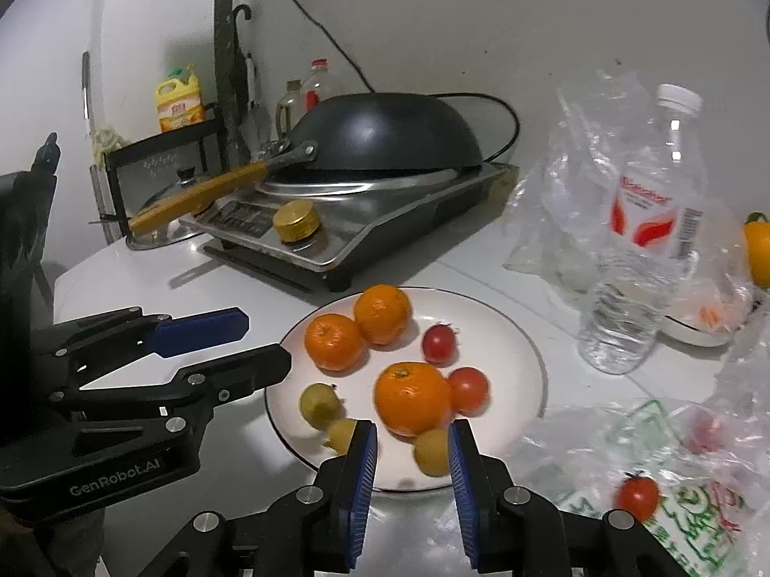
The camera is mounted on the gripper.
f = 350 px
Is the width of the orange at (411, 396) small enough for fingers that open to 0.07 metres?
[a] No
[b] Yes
[b] Yes
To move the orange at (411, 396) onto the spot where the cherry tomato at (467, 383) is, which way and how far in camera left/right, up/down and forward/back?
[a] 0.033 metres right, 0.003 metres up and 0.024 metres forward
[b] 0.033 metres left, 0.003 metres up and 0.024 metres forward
[a] 0.033 metres right, 0.003 metres up and 0.024 metres forward
